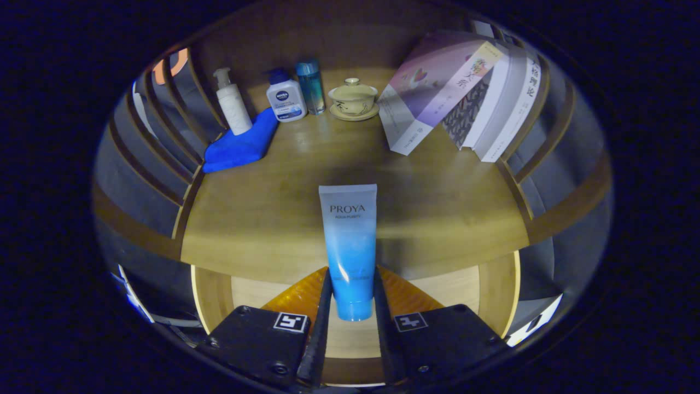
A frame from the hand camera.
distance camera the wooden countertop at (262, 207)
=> 21.0 cm, roughly.
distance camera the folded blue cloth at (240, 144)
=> 24.7 cm, roughly.
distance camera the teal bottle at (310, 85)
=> 25.0 cm, roughly.
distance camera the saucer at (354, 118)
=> 27.0 cm, roughly.
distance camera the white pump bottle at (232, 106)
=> 23.5 cm, roughly.
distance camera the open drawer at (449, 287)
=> 23.0 cm, roughly.
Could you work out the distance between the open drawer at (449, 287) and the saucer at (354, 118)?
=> Roughly 36.7 cm in a straight line.
